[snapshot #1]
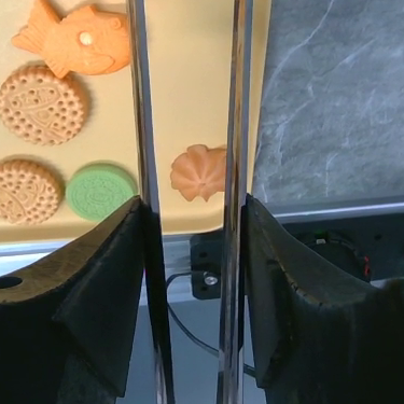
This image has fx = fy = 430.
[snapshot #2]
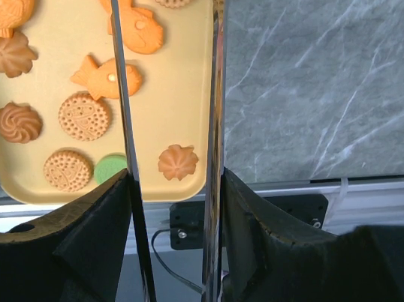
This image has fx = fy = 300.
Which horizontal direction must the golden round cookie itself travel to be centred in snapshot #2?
Right
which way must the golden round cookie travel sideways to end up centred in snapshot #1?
Right
